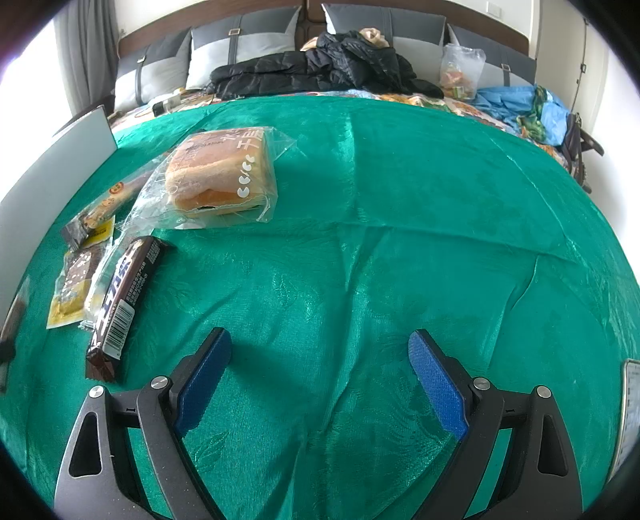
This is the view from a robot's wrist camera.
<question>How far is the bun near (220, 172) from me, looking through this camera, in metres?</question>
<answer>About 0.135 metres</answer>
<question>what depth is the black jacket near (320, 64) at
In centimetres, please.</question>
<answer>About 65.1 centimetres</answer>
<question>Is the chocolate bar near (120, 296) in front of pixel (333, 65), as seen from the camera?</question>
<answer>Yes</answer>
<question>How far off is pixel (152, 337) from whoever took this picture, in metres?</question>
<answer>About 0.114 metres</answer>
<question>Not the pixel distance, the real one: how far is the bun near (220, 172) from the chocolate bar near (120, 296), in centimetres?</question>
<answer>About 9.7 centimetres</answer>
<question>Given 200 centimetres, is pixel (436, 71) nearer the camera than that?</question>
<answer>Yes</answer>
